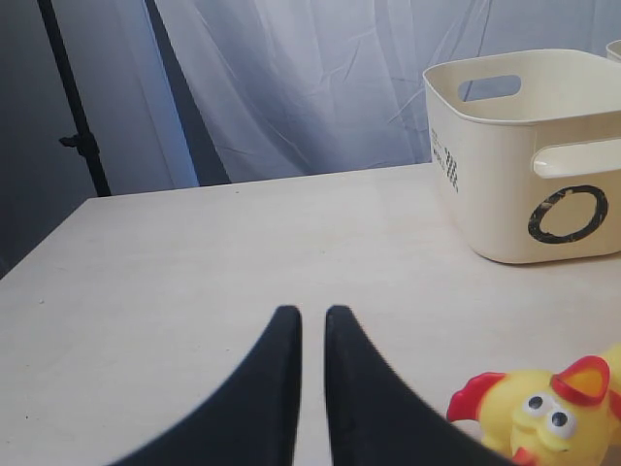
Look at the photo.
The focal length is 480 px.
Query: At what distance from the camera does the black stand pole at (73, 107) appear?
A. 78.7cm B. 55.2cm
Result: A
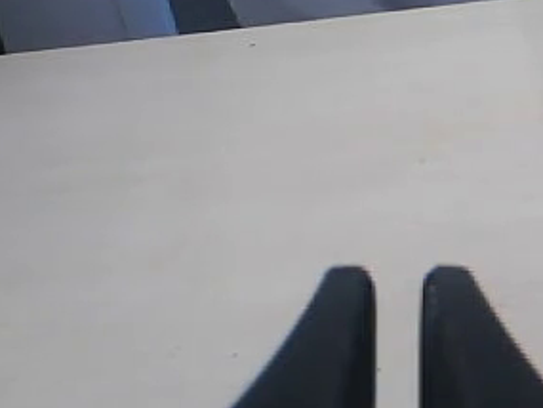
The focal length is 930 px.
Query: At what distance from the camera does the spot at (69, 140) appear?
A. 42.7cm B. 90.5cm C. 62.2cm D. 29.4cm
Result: C
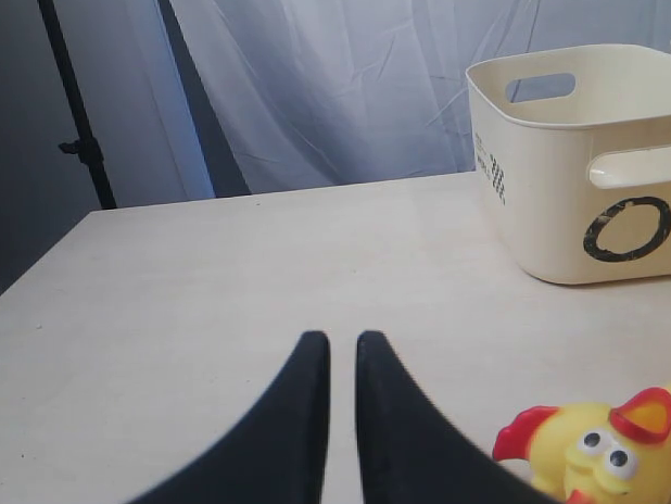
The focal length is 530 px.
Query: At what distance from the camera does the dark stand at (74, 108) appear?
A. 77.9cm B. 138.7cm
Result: A
